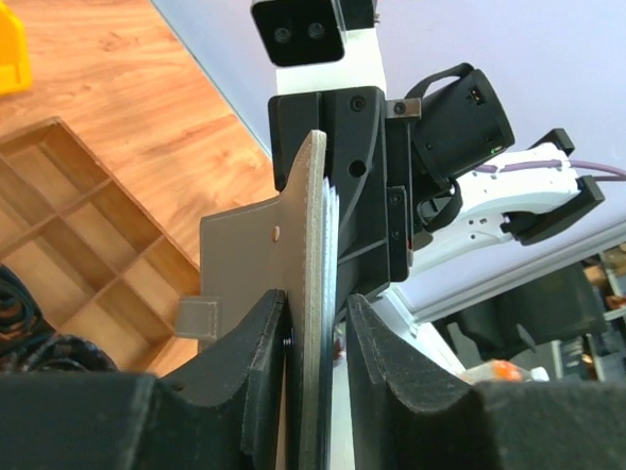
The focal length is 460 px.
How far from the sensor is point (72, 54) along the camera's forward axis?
0.617m

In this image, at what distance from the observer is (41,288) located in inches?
17.49

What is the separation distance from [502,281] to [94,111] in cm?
77.3

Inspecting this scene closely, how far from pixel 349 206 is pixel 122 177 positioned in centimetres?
46.7

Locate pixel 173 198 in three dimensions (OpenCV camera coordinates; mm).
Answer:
(-193, -51, 639)

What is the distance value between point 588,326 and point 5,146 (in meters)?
2.664

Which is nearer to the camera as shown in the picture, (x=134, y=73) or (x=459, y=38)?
(x=134, y=73)

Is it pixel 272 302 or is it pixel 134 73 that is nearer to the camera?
pixel 272 302

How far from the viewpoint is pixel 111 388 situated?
3.4 cm

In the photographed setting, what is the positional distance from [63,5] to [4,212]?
360mm

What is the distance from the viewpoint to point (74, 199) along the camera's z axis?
1.671 ft

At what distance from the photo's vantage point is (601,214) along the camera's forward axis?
32.06 inches

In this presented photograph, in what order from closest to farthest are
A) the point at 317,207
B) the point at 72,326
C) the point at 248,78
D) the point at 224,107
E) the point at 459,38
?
the point at 317,207 → the point at 72,326 → the point at 459,38 → the point at 224,107 → the point at 248,78

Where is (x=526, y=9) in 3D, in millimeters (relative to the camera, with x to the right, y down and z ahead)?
(336, -356, 712)

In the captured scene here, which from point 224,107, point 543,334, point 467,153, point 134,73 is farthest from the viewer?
point 543,334

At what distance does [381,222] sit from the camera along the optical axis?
22.9cm

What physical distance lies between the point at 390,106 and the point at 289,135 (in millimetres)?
55

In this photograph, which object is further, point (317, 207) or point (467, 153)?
point (467, 153)

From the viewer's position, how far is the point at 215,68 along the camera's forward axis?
918 millimetres

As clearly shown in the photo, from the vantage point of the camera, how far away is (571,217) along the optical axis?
49.5 cm

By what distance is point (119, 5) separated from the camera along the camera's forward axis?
29.19 inches

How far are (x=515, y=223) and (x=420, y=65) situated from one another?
392mm

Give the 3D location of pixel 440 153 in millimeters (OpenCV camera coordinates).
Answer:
(84, -53, 300)
